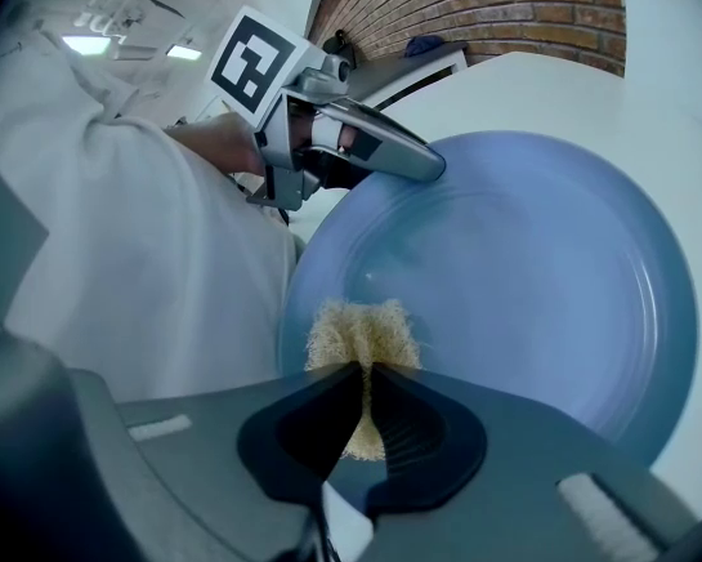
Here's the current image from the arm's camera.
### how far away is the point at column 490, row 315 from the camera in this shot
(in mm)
104 mm, roughly.

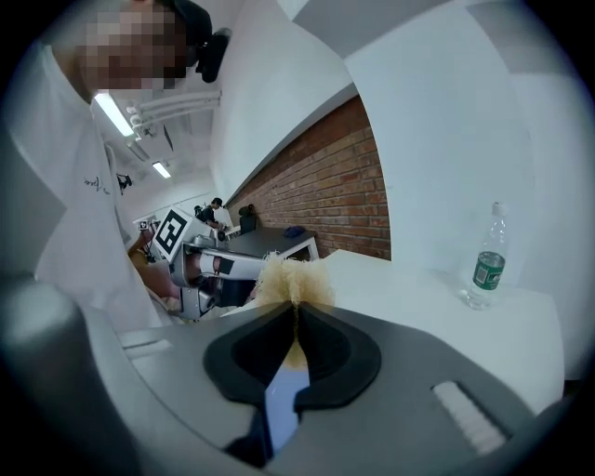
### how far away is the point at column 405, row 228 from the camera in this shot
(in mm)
376 mm, roughly.

